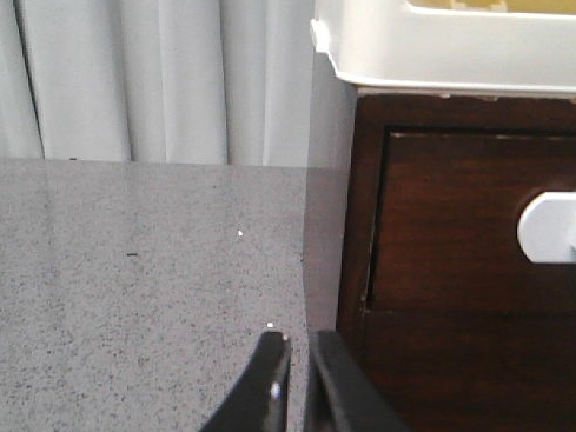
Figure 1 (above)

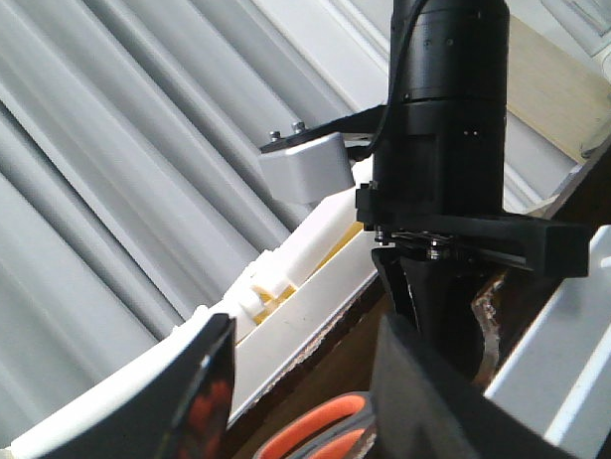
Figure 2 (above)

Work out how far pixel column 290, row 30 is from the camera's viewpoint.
approximately 42.6 inches
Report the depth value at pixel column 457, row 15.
approximately 8.3 inches
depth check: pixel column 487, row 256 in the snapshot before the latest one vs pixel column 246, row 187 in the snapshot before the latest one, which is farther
pixel column 246, row 187 in the snapshot before the latest one
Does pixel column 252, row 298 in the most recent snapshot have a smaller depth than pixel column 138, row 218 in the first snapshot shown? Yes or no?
yes
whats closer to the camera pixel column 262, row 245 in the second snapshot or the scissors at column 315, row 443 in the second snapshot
the scissors at column 315, row 443 in the second snapshot
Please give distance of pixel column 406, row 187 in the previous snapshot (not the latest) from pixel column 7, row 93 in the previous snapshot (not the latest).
approximately 26.5 inches
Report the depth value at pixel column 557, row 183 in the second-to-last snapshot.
approximately 9.0 inches
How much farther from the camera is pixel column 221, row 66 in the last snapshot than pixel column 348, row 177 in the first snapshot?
30.3 inches
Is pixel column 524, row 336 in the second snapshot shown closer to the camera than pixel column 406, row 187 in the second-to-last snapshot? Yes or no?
yes
